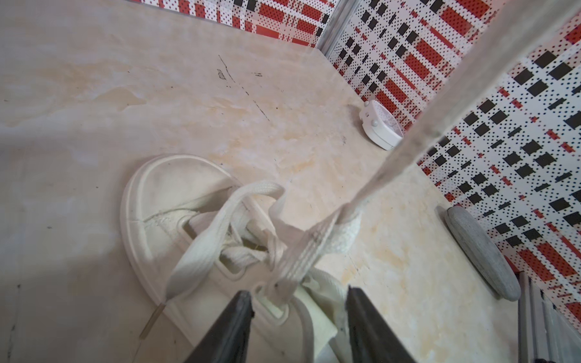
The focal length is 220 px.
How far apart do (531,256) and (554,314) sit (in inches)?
3.97

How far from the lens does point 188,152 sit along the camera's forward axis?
23.8 cm

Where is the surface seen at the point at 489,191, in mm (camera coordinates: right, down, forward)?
(442, 20, 468)

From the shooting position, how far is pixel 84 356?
132 millimetres

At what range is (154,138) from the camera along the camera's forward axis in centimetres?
22.8

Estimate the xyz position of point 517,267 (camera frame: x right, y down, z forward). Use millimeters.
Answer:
(500, 178, 465)

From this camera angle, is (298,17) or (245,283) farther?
(298,17)

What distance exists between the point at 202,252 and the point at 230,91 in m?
0.264

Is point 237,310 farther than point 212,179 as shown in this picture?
No

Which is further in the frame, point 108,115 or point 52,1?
point 52,1

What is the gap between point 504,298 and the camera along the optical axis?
0.366m

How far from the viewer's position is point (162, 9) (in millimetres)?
363

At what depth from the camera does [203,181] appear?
17.0cm

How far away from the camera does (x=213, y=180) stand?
0.176 metres

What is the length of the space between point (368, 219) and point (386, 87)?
1.360 ft

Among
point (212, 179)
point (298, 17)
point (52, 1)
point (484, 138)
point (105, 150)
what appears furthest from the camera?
point (298, 17)

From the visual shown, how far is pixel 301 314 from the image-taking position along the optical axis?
0.105 metres

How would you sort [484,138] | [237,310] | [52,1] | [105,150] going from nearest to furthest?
[237,310], [105,150], [52,1], [484,138]

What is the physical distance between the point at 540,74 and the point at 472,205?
10.52 inches

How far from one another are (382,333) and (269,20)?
62.1 cm

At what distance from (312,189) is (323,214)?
0.036 metres

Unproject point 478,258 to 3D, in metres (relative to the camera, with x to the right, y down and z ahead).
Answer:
(0.320, 0.122, 0.360)

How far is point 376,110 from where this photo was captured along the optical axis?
17.04 inches
